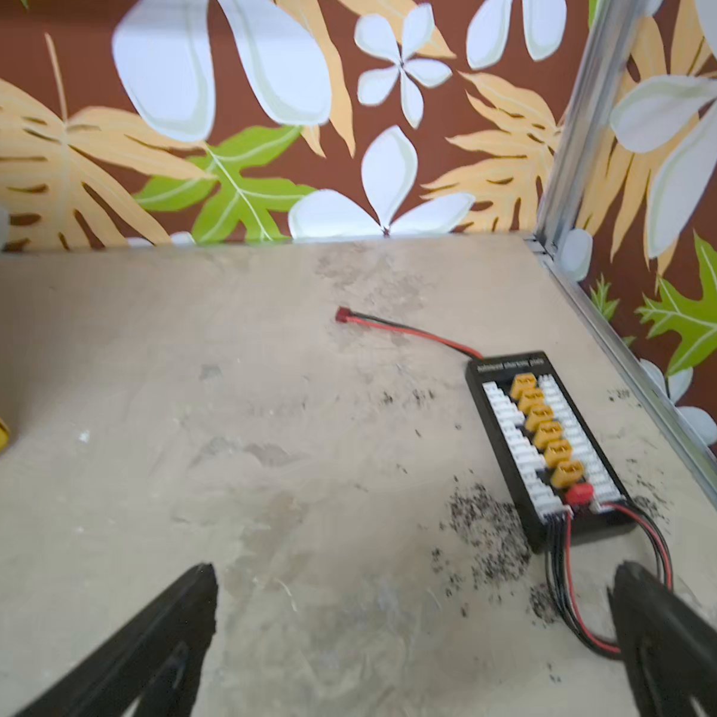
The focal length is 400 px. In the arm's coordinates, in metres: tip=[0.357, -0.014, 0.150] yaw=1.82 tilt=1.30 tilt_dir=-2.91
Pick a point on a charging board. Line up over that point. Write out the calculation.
Charging board: at (547, 446)
Going straight down, the gripper lands at: (397, 709)
Gap right in the picture ≈ 0.093 m
Gap up in the picture ≈ 0.124 m
Picture right, in the arm's axes = (cos(yaw), sin(yaw)) = (cos(1.82), sin(1.82)) = (-0.247, 0.969)
Picture up, in the arm's axes = (-sin(yaw), cos(yaw)) = (-0.969, -0.247)
Move = gap right × picture right + gap up × picture up = 0.093 × (-0.247, 0.969) + 0.124 × (-0.969, -0.247) = (-0.143, 0.059) m
Target = tip + move = (0.357, -0.014) + (-0.143, 0.059) = (0.214, 0.045) m
Length of the move = √((-0.143)² + 0.059²) = 0.155 m
Already lined up (within 0.02 m)? 0.155 ≥ 0.02, so no
